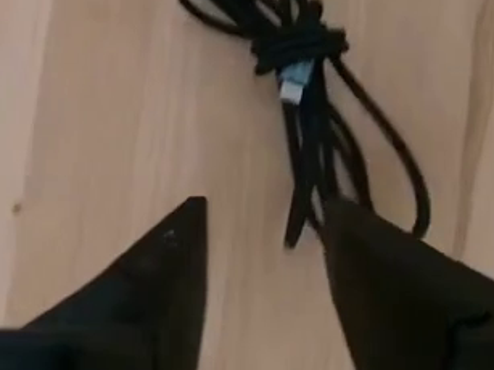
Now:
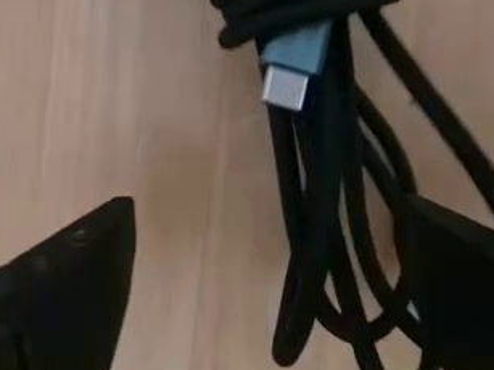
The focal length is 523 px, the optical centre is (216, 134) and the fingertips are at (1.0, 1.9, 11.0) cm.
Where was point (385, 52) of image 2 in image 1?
[344, 78]
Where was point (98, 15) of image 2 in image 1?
[176, 62]
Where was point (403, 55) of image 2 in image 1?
[354, 81]
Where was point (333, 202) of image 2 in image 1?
[316, 157]
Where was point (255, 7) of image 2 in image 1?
[276, 51]
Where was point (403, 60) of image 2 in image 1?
[354, 83]
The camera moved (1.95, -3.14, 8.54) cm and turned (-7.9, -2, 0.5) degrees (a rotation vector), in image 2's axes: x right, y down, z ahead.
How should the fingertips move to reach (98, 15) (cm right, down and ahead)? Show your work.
Match in image 1: (176, 62)
Lens distortion: small
Without the rotation = (176, 62) rotated by (7.9, 2, -0.5) degrees = (192, -13)
Disparity in x = 192 - 98 = 94 px
Pixels from centre = 192 - 216 = -24 px
Depth = (focal length * move right - pixels from centre * move ahead) / disparity = (523 * 1.95 - (-24) * 8.54) / 94 = (1019.85 - (-204.96)) / 94 = 1224.81 / 94 = 13.0 cm
Right of the camera = (x - centre x) * depth / focal length = (98 - 216) * 13.0 / 523 = -2.9 cm
Down from the camera = (y - centre y) * depth / focal length = (15 - 134) * 13.0 / 523 = -3.0 cm
From the fingertips = (right, down, depth) - fingertips = (-2.9, -3.0, 13.0) - (1.0, 1.9, 11.0) = (-3.9, -4.9, 2.0) cm
Is that point where the fingertips would close? no
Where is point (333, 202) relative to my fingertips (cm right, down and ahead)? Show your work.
Match in image 1: (316, 157)
Lens distortion: small
Without the rotation = (316, 157) rotated by (7.9, 2, -0.5) degrees = (335, 84)
Disparity in y = 84 - 202 = -118 px
Pixels from centre = 84 - 134 = -50 px
Depth = (focal length * move down - pixels from centre * move ahead) / disparity = (523 * (-3.14) - (-50) * 8.54) / (-118) = (-1642.22 - (-427)) / (-118) = -1215.22 / (-118) = 10.3 cm
Right of the camera = (x - centre x) * depth / focal length = (333 - 216) * 10.3 / 523 = 2.3 cm
Down from the camera = (y - centre y) * depth / focal length = (202 - 134) * 10.3 / 523 = 1.3 cm
From the fingertips = (right, down, depth) - fingertips = (2.3, 1.3, 10.3) - (1.0, 1.9, 11.0) = (1.3, -0.6, -0.7) cm
Is that point where the fingertips would close? yes
